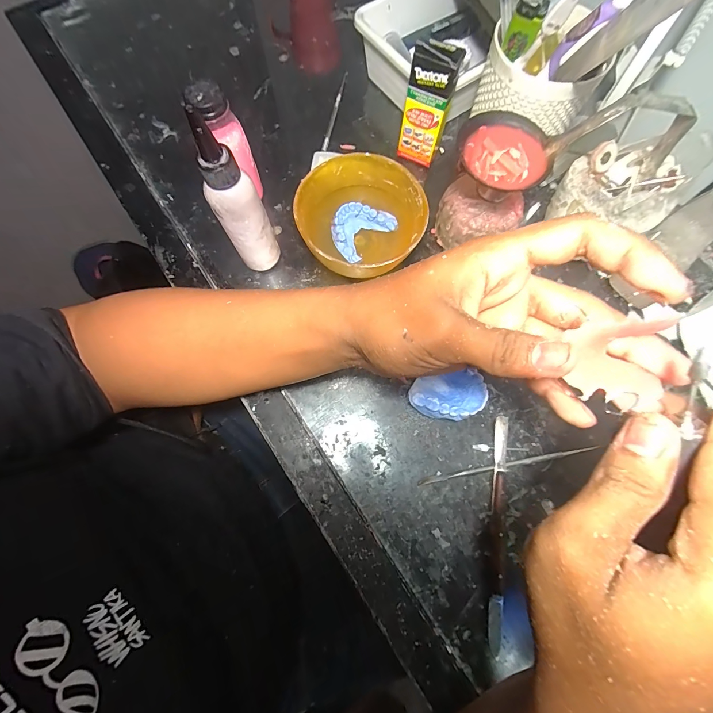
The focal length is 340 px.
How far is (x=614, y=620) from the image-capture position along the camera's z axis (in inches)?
4.58

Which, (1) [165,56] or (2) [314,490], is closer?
(2) [314,490]

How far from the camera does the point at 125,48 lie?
416 mm

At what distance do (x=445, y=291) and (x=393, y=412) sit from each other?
159mm

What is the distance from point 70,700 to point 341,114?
523 mm

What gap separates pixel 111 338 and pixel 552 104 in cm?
39.2

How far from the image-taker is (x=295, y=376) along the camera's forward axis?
24.7 centimetres

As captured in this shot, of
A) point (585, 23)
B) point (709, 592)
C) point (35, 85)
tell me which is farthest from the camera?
point (35, 85)

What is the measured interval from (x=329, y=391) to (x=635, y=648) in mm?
238

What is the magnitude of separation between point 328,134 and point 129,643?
0.472 meters

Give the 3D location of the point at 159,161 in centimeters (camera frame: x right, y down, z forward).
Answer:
(-21.7, -21.4, 37.6)

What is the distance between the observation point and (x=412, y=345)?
0.165m

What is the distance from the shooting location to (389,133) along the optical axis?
388 millimetres

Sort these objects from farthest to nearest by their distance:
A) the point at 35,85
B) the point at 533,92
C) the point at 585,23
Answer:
the point at 35,85 → the point at 533,92 → the point at 585,23

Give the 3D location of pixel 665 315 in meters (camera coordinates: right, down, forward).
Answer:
(0.132, -0.017, 0.145)

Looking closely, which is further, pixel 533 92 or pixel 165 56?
pixel 165 56

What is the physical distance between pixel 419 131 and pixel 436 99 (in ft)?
0.115

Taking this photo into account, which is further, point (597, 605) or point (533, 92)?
point (533, 92)

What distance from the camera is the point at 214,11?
0.432m

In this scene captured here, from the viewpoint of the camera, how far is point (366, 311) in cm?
18.4

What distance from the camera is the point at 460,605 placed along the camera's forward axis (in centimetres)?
26.5

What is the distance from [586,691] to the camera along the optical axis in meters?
0.128

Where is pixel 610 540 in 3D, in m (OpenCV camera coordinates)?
(0.095, 0.069, 0.128)
